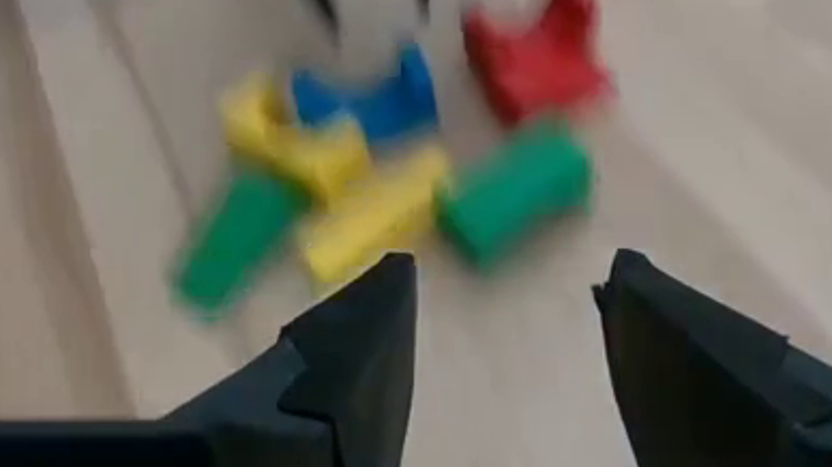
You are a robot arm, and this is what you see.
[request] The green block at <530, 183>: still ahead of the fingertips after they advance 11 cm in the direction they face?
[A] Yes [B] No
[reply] [A]
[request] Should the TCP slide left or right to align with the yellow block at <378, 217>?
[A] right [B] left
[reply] [B]
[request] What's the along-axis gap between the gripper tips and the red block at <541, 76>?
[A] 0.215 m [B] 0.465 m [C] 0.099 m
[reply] [A]
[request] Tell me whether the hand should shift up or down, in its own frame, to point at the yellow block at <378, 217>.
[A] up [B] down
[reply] [B]
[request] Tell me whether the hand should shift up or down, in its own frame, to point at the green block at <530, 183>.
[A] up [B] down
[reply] [B]
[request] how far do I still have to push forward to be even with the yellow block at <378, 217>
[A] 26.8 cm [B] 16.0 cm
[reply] [B]
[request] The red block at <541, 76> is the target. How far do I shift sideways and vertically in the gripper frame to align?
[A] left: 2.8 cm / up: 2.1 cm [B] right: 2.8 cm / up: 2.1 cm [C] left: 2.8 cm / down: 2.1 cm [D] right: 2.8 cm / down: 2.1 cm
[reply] [D]
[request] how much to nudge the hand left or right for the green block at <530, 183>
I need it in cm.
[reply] right: 1.8 cm
